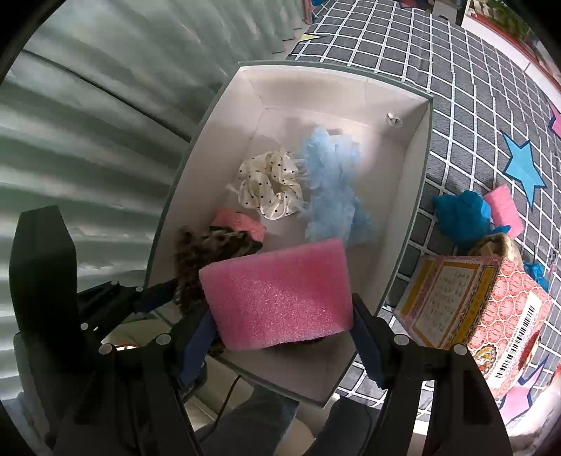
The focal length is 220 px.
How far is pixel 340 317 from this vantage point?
0.10 metres

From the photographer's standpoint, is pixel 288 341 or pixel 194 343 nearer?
pixel 194 343

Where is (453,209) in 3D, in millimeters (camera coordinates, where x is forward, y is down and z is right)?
(175, -32, 181)

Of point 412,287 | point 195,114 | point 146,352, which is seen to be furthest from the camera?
point 195,114

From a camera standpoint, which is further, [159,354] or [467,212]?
[467,212]

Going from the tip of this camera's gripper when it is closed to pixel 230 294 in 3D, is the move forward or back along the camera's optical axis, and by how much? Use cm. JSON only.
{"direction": "back", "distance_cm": 2.9}

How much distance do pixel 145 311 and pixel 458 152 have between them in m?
0.38

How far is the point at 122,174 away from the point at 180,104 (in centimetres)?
31.6

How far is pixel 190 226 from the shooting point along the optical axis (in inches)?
8.72

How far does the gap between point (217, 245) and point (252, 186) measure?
6.8 cm

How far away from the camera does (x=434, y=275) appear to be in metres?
0.15

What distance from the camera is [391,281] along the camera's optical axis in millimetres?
130

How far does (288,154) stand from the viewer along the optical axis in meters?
0.21

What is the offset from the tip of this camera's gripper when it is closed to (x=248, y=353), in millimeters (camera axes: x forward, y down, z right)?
(48, 68, -33)

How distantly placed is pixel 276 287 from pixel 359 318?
43 mm

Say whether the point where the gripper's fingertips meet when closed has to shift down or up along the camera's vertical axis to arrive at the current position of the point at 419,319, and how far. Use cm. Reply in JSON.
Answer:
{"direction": "down", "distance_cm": 2.9}

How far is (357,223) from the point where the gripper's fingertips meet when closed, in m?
0.11

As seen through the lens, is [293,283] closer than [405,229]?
Yes

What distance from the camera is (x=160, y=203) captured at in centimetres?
75.5

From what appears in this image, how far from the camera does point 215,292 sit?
101 millimetres

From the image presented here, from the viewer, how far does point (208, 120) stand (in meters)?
0.18

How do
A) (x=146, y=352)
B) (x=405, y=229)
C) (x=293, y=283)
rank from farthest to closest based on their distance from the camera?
1. (x=405, y=229)
2. (x=293, y=283)
3. (x=146, y=352)

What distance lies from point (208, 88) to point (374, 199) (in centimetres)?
79.9

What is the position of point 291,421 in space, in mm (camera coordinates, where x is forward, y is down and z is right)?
(351, 402, 19)

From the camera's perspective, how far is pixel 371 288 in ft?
0.59

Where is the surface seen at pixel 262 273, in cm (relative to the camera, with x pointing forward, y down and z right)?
(9.9, 1.6, -0.9)

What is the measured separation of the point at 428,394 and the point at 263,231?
0.998ft
